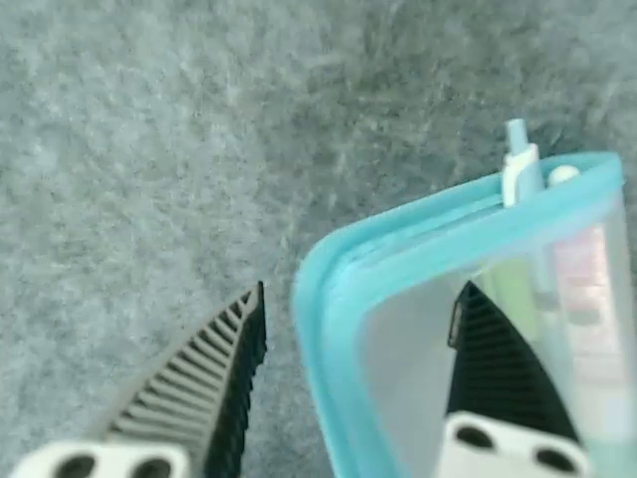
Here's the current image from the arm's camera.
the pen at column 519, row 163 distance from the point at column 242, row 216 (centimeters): 9.6
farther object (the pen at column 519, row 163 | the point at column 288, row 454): point at column 288, row 454
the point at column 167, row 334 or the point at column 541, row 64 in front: point at column 541, row 64
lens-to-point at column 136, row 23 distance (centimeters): 14.3
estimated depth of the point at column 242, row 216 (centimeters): 16.4
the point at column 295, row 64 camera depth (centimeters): 14.6
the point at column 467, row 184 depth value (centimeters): 15.6
